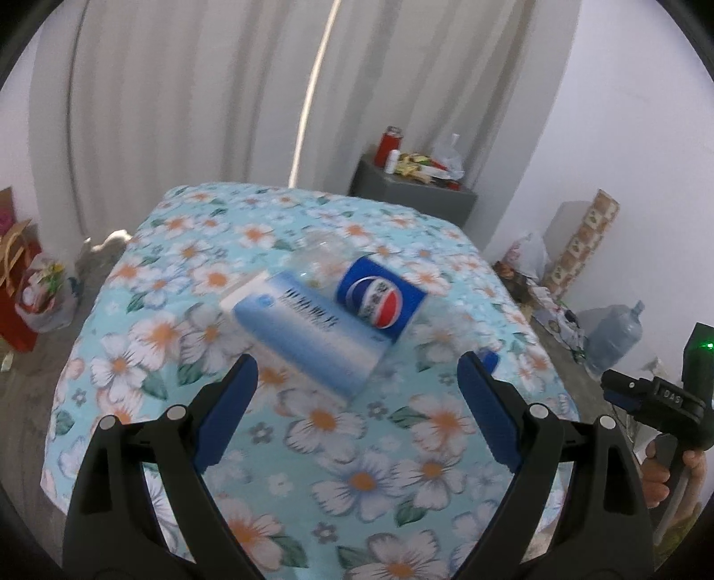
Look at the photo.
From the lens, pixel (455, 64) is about 97.3 centimetres away.
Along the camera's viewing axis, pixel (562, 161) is 108.9 centimetres out.
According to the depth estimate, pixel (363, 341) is 23.6 centimetres from the camera.
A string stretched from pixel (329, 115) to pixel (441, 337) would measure 98.1 centimetres.
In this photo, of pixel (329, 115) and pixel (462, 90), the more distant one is pixel (462, 90).
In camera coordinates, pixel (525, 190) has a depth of 116.6 centimetres.
